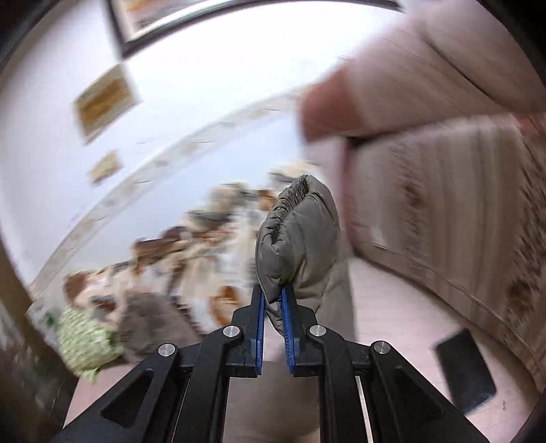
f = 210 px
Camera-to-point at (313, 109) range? 60.0 centimetres
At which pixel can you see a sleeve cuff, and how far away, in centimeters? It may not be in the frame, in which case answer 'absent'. (297, 232), 12.2 centimetres
